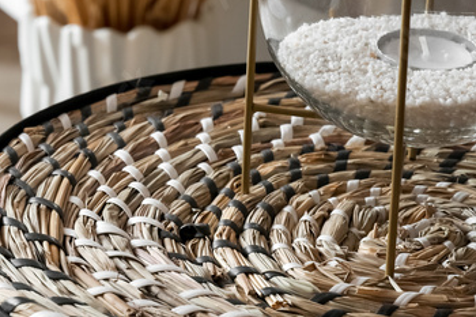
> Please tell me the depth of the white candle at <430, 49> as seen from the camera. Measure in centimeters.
87.6 centimetres
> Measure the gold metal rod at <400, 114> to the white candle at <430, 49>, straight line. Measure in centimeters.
3.9 centimetres
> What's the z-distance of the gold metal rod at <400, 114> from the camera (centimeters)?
84.9 centimetres
